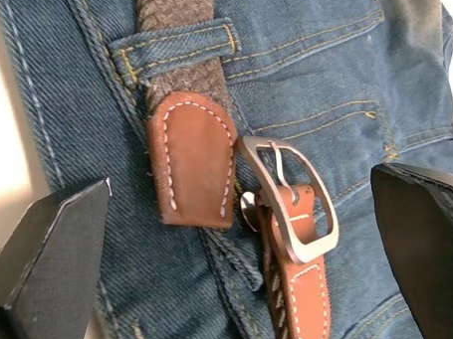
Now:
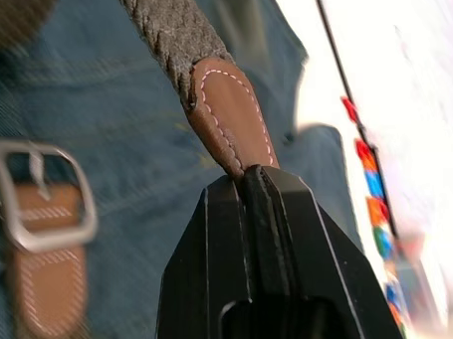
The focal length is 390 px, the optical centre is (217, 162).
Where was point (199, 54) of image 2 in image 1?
moved
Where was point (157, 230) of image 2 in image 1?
[365, 236]
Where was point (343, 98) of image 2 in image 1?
out of view
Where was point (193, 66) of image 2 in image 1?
moved
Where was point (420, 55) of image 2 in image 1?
out of view
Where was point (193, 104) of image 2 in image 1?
moved
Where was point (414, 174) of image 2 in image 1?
out of view
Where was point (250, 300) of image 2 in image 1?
on the gripper
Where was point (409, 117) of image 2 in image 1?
out of view
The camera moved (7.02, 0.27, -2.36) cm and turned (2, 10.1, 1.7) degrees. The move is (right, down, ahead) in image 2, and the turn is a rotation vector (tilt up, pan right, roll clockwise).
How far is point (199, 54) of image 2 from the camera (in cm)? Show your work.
Match in image 1: it moved, so can't triangulate
Depth ≈ 9.4 cm
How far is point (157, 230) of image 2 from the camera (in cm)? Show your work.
Match in image 1: (365, 236)
Lens distortion: small
With the camera's turn undone = (365, 236) rotated by (-2, -10.1, -1.7) degrees = (293, 243)
Parallax in x = 293 − 157 = 136 px
Pixels from centre = 293 − 217 = 76 px
Depth = (focal length × move right − pixels from centre × move ahead) ÷ parallax = (390 × 7.02 − 76 × (-2.36)) ÷ 136 = (2737.8 − (-179.36)) ÷ 136 = 2917.16 ÷ 136 = 21.4 cm
